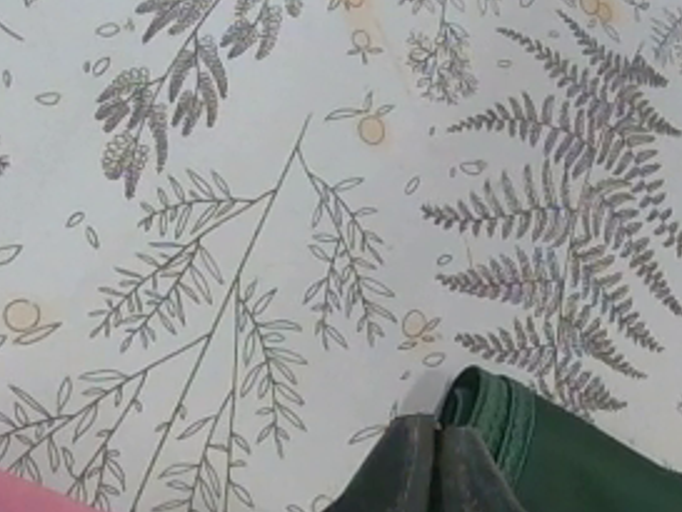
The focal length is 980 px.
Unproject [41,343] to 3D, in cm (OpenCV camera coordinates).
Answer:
(-6.5, 2.0, 22.3)

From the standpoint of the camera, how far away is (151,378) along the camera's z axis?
231 millimetres

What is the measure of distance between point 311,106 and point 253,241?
0.143 feet

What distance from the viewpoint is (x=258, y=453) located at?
0.775 feet

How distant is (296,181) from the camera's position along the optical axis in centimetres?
26.2

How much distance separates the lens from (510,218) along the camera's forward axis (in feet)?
0.953

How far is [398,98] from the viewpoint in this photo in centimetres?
28.5

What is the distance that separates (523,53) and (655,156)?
0.059 metres

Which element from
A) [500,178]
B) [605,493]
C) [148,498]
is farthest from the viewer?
[500,178]

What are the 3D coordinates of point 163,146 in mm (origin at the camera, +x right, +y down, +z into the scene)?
(-43, -27, 249)

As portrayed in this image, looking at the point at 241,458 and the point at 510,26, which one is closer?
the point at 241,458

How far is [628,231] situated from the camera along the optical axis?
310 millimetres

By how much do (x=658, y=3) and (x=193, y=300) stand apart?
0.210 metres

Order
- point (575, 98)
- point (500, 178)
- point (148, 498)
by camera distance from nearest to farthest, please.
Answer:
point (148, 498) → point (500, 178) → point (575, 98)

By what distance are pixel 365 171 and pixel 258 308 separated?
0.171 ft

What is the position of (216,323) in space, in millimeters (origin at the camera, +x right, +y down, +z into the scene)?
(-30, 17, 241)

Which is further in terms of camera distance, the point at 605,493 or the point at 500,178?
the point at 500,178

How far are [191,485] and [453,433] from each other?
110 millimetres

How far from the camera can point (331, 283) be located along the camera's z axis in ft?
0.846

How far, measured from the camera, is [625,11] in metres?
0.339

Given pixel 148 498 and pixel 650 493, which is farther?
pixel 650 493

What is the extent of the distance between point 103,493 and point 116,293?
46mm

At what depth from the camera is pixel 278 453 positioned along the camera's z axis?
0.238 meters
